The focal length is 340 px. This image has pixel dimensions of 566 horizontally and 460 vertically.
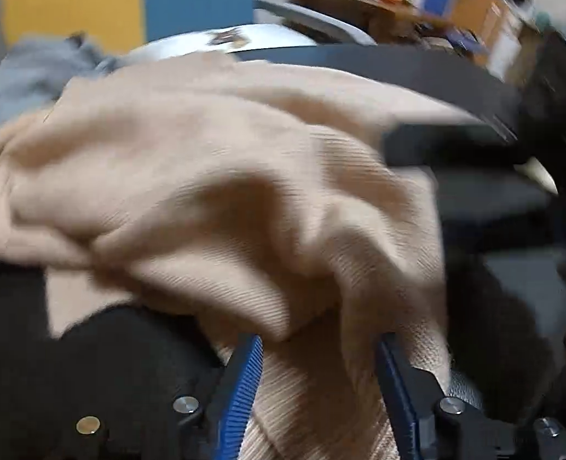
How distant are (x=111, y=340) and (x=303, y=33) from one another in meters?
0.853

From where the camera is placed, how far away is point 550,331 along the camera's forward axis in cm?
20.1

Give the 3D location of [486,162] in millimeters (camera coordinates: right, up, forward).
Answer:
(86, 31, 124)

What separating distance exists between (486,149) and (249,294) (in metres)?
0.135

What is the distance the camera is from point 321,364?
6.56 inches

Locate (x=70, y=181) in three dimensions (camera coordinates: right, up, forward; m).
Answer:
(-0.160, 0.038, 0.216)

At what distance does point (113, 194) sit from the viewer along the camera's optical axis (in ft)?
0.678

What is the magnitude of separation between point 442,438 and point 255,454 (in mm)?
109

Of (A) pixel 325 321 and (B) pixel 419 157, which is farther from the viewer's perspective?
(A) pixel 325 321

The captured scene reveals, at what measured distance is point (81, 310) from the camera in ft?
0.613

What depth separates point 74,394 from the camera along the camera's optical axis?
14.8 centimetres

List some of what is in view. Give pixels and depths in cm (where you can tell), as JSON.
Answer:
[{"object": "black table", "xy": [435, 72], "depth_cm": 58.4}, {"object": "beige sweater", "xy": [216, 176]}]

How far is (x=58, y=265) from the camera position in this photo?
20.6 centimetres

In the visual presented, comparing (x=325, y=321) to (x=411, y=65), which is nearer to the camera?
(x=325, y=321)

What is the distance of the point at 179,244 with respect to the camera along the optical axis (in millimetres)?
189

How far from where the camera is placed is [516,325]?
0.674ft

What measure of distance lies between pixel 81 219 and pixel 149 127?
0.278 ft

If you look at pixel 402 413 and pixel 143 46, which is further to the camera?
pixel 143 46
